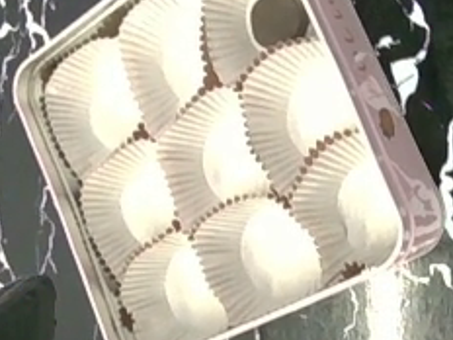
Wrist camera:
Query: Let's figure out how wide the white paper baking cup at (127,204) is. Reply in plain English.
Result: I'd say 5.6 centimeters.
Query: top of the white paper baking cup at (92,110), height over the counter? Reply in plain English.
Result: It reaches 3.6 centimeters.
